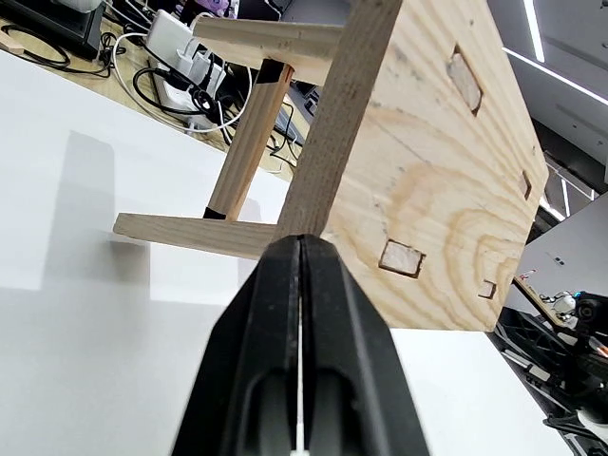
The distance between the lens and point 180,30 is 49.9 cm.
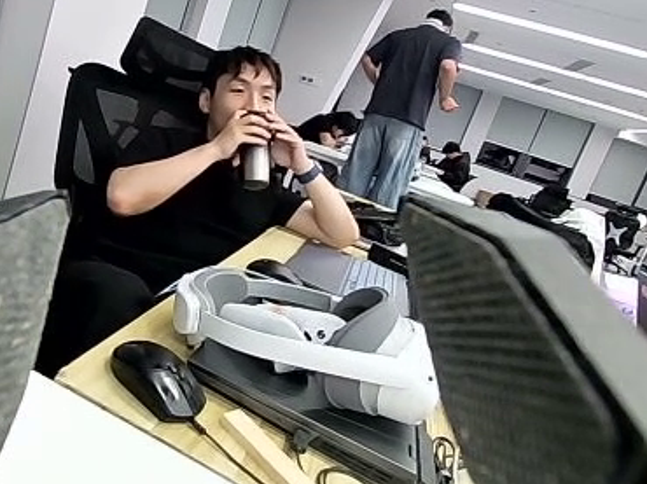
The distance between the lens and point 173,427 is 47.9 cm.
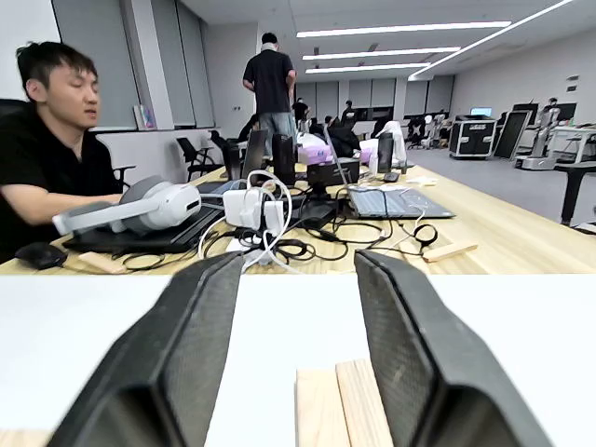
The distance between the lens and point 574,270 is 45.5 cm.
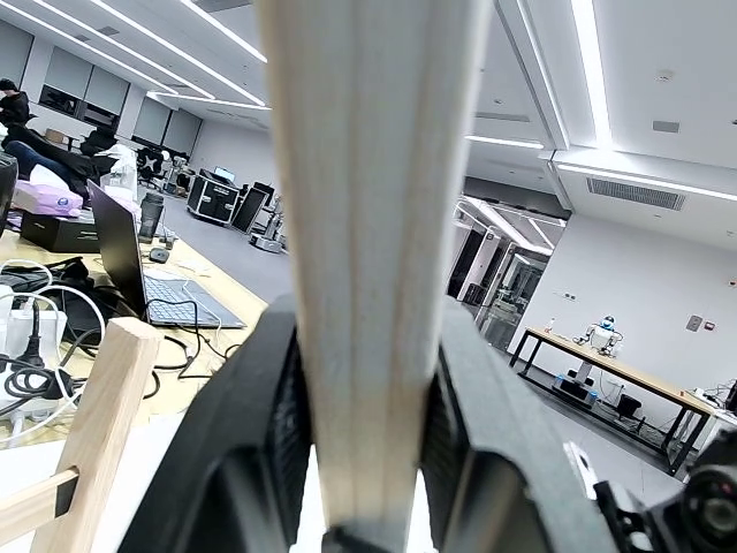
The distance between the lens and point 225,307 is 104.7 cm.
